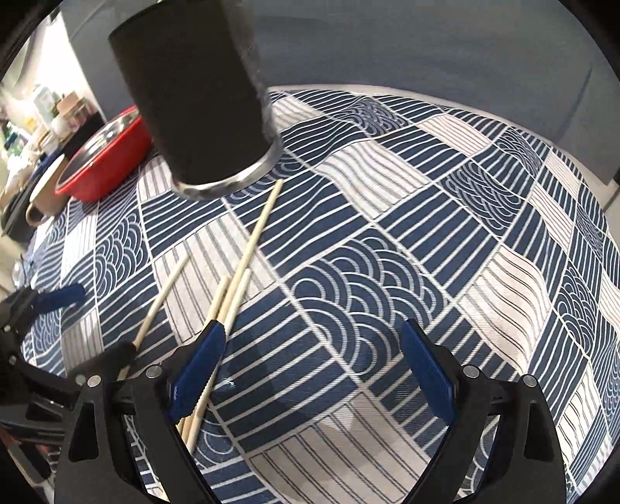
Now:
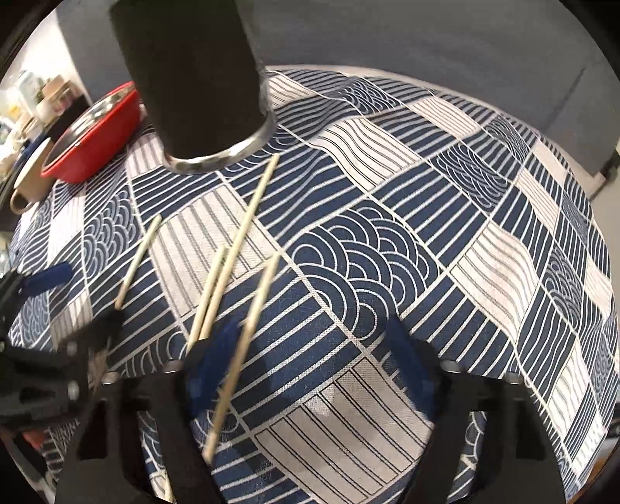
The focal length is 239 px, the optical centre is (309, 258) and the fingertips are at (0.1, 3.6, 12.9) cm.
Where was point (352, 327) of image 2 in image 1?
[351, 361]
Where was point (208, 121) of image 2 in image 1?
[212, 148]
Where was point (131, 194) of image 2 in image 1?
[140, 218]
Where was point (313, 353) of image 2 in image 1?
[310, 385]
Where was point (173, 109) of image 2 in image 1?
[177, 137]
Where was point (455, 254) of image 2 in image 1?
[463, 283]
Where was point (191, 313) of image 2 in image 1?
[192, 339]
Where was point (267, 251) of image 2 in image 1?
[266, 280]
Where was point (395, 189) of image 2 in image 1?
[402, 216]
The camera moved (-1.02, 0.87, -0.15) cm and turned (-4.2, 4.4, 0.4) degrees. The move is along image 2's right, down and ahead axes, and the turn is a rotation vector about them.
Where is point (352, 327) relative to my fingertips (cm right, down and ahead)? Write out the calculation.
In image 1: (351, 361)
Lens distortion: small
Without the rotation = (351, 361) rotated by (4.2, -4.4, -0.4) degrees = (332, 340)
Disparity in x = 332 − 352 = -20 px
Pixels from centre = 332 − 309 = 23 px
Depth = (focal length × move right − pixels from centre × move ahead) / disparity = (239 × (-1.02) − 23 × (-0.15)) / (-20) = (-243.78 − (-3.45)) / (-20) = -240.33 / (-20) = 12.0 cm
Right of the camera ≈ 2.3 cm
Down from the camera ≈ 3.6 cm
From the fingertips = (right, down, depth) − fingertips = (2.3, 3.6, 12.0) − (0.1, 3.6, 12.9) = (2.2, 0.0, -0.9) cm
Between the fingers? maybe
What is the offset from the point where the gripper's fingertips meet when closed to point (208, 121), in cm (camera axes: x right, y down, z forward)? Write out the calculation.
In image 1: (212, 148)
Lens distortion: too large to triangulate
Estimated depth ≈ 14.2 cm
Right of the camera ≈ -7.3 cm
Down from the camera ≈ -10.0 cm
From the fingertips = (right, down, depth) − fingertips = (-7.3, -10.0, 14.2) − (0.1, 3.6, 12.9) = (-7.4, -13.6, 1.3) cm
Between the fingers? no
